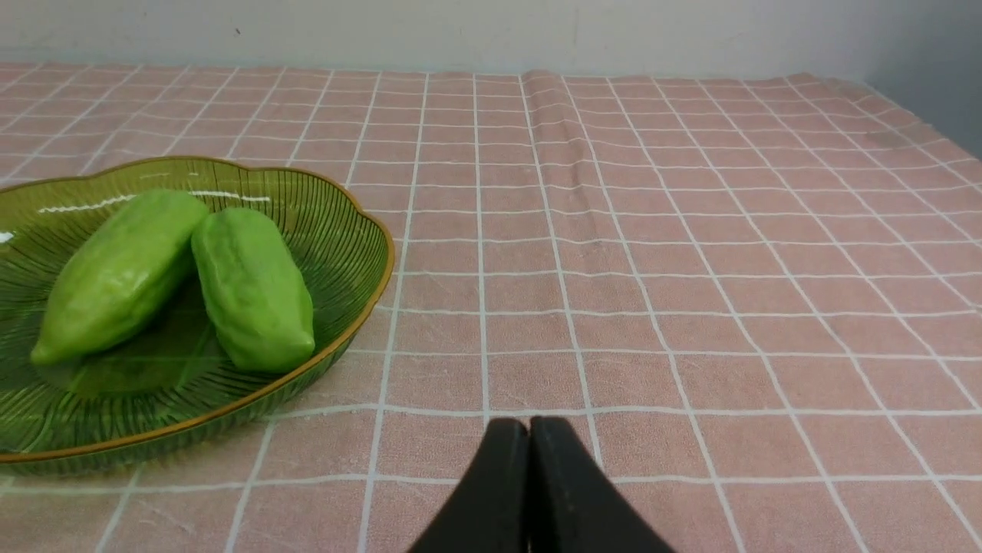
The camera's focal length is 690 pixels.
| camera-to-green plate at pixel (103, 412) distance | 313mm |
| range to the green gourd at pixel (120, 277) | 321mm |
